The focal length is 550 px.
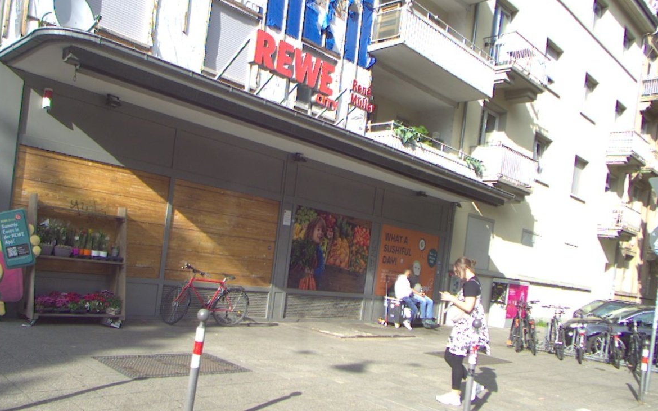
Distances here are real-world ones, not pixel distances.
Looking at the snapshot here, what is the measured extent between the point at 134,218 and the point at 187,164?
140 cm

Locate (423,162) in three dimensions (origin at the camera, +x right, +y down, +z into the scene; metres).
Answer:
(1.90, -0.81, 11.81)

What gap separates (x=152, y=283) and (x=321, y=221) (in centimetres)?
447

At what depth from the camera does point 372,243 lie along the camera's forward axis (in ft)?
45.7

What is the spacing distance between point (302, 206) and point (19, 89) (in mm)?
6068

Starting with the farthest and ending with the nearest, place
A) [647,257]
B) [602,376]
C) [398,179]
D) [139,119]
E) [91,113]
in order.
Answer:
[647,257] → [398,179] → [602,376] → [139,119] → [91,113]

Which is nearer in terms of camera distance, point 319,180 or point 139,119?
point 139,119

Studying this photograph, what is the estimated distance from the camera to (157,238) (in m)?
9.35

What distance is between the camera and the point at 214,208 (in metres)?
10.3

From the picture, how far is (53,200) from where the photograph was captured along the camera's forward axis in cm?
803

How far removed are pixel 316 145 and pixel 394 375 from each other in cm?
406

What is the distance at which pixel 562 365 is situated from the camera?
11825mm

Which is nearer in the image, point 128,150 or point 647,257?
point 128,150

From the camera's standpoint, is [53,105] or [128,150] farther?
[128,150]

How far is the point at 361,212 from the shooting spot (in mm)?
13598

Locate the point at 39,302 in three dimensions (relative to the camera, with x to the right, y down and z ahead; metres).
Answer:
(-4.04, 1.29, 7.27)

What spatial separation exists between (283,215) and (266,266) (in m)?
1.09

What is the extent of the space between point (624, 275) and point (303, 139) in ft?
82.8

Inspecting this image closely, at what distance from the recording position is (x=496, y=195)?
14824 mm

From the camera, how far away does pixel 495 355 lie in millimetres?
6593

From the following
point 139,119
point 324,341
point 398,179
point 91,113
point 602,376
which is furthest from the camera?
point 398,179

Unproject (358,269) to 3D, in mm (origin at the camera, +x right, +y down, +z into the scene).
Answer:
(692, 1482, 13544)

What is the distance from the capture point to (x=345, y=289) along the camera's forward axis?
13.2m
